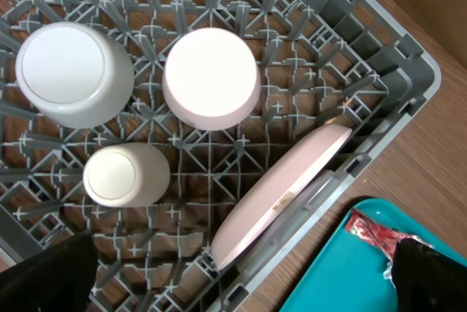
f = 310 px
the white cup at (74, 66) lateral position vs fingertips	6.9 inches to the left
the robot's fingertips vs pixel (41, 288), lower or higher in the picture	higher
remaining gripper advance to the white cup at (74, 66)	9.6 inches
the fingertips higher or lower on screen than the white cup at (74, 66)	lower
